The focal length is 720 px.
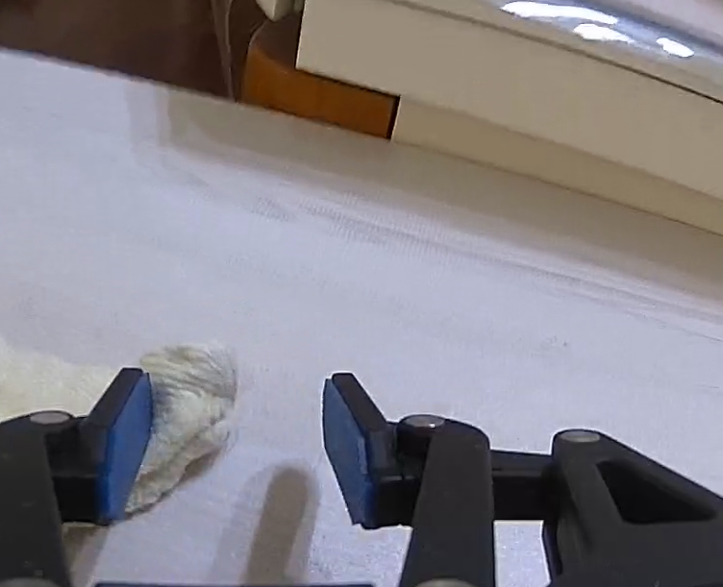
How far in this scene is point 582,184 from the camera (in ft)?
1.020

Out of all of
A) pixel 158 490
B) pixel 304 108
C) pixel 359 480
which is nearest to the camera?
pixel 359 480

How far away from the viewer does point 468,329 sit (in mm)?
231

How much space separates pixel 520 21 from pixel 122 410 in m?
0.215

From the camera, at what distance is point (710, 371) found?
0.777 feet

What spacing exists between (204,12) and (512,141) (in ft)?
6.574

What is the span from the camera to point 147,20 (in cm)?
193.8

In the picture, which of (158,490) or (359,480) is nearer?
(359,480)

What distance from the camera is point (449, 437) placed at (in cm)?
9.8

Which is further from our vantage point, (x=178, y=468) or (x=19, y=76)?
(x=19, y=76)

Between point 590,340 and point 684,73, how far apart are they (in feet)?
0.370

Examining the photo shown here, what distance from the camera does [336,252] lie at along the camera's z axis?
0.815 feet

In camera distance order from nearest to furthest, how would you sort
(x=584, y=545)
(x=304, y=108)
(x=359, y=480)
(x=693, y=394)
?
(x=584, y=545), (x=359, y=480), (x=693, y=394), (x=304, y=108)

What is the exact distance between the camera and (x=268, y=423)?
0.186m

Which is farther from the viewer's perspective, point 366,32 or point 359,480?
point 366,32

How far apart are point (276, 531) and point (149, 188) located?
0.147 metres

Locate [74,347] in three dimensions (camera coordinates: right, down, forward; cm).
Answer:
(-8.1, 1.6, 19.1)

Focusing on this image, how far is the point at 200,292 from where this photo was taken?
8.65 inches

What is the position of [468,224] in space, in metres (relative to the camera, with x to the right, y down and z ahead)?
(0.042, -0.026, 0.277)

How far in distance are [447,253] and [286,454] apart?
11.0 centimetres

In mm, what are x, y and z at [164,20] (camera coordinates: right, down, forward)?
(-572, -814, 1960)

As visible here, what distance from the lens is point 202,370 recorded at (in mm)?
169

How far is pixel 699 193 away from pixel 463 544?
27.7 centimetres
